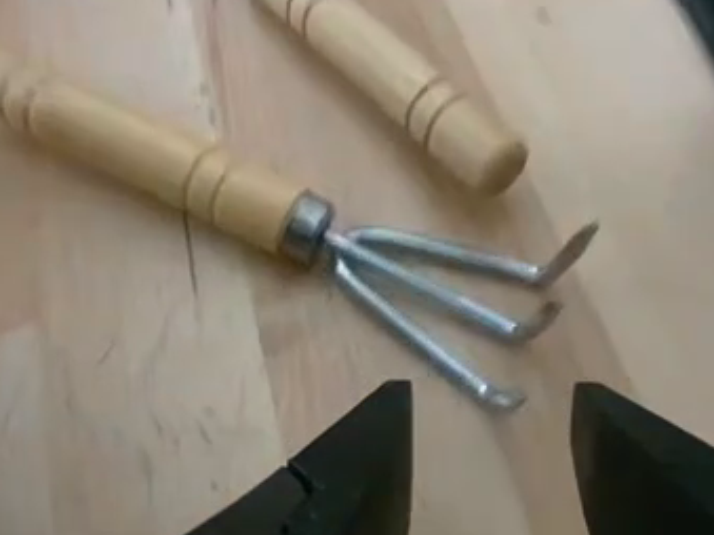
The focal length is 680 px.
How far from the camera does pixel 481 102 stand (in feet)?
0.608

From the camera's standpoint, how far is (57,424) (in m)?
0.151

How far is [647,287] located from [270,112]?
0.350ft

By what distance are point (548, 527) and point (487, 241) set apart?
0.068 metres

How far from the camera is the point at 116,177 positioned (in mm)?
174

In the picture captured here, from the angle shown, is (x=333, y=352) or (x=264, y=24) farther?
(x=264, y=24)

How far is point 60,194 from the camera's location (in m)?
0.175

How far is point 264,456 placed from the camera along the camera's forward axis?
14.6cm

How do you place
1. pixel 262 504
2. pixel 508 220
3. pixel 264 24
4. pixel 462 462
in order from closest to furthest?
pixel 262 504, pixel 462 462, pixel 508 220, pixel 264 24

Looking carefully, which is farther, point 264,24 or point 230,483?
point 264,24

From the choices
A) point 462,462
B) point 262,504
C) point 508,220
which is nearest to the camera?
point 262,504

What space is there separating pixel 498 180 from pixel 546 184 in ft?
0.061

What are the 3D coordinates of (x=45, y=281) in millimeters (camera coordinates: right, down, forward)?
(-71, 3, 165)

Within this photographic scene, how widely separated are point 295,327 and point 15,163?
8.3cm

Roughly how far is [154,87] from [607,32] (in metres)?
0.129

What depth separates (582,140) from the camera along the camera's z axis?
0.588ft

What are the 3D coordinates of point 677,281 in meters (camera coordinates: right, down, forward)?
(0.079, 0.003, 0.160)

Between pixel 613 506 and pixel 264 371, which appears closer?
pixel 613 506

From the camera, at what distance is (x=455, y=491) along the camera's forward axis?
0.141 m

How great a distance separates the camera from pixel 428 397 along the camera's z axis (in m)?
0.150

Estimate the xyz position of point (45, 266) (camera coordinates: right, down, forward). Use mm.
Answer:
(-72, 0, 167)

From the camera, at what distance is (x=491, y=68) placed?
19.0 centimetres

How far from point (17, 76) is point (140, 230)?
0.159 ft
